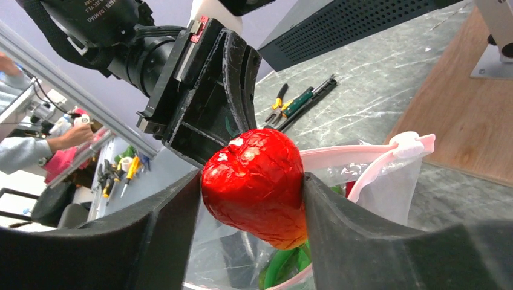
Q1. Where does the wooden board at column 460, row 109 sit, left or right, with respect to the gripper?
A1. Right.

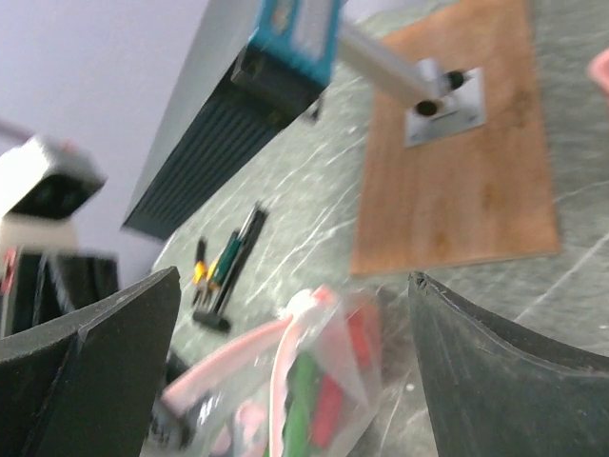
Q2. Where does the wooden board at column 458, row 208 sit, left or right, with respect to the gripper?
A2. Right.

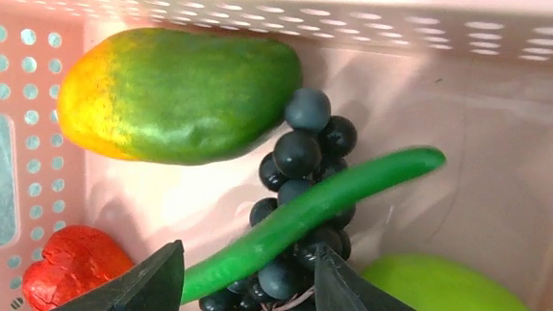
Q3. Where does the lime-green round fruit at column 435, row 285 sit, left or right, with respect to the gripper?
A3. Right.

